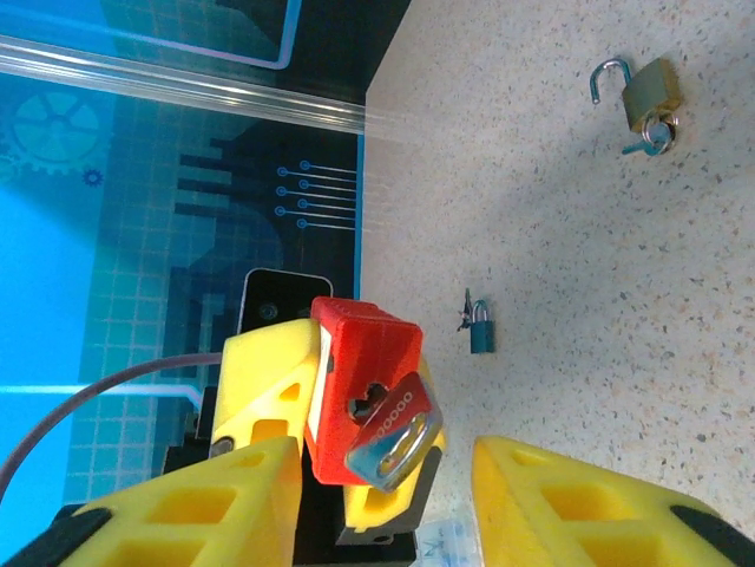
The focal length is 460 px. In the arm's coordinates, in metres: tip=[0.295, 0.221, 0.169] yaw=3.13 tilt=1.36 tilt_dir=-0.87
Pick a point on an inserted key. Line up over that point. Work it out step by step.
Inserted key: pixel (400, 436)
Spot straight below the gripper: (386, 460)
Error right in the picture ≈ 0.008 m
Error up in the picture ≈ 0.004 m
Picture right, in the arm's axes = (cos(yaw), sin(yaw)) = (cos(3.13), sin(3.13)) = (-1.000, 0.012)
Picture up, in the arm's axes = (-sin(yaw), cos(yaw)) = (-0.012, -1.000)
Move = error right · picture right + error up · picture up = 0.008 · (-1.000, 0.012) + 0.004 · (-0.012, -1.000) = (-0.008, -0.004) m
Goal = tip + move = (0.295, 0.221) + (-0.008, -0.004) = (0.287, 0.217) m
Distance to move = √((-0.008)² + (-0.004)²) = 0.009 m
Lined up before the move (within 0.02 m)? 0.009 < 0.02, so yes
